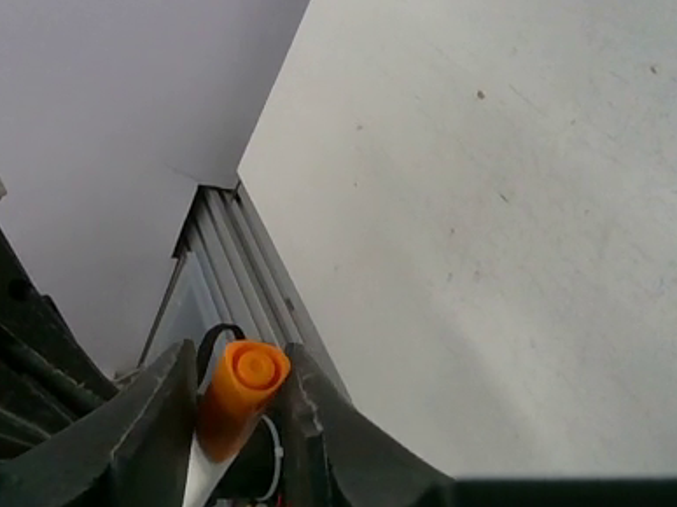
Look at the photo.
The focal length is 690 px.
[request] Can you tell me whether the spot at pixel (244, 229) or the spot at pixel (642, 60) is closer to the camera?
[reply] The spot at pixel (642, 60) sits closer.
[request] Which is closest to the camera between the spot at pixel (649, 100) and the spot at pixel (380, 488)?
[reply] The spot at pixel (380, 488) is closer to the camera.
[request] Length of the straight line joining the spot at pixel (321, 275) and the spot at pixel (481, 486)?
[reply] Estimated: 49.2 cm.
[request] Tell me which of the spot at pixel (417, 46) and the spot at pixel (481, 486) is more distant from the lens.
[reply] The spot at pixel (417, 46) is the farther one.
